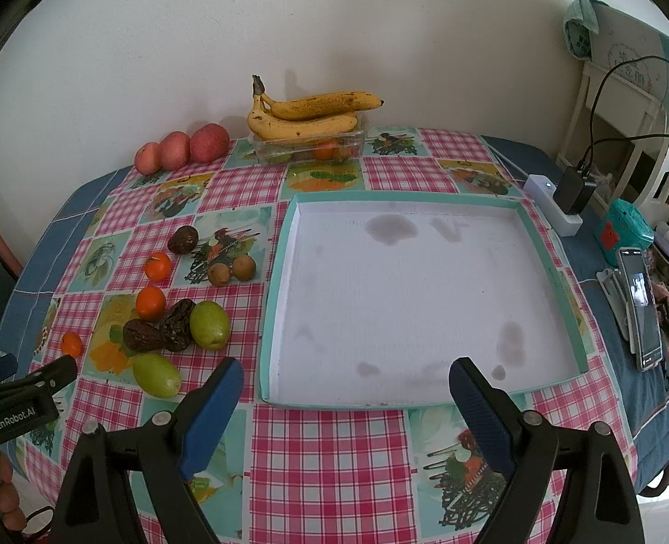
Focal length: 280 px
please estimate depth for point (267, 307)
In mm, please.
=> About 233mm.
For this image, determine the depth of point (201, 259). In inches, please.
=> About 12in.
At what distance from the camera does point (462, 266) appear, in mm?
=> About 279mm.
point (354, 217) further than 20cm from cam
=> Yes.
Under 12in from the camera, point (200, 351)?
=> Yes.
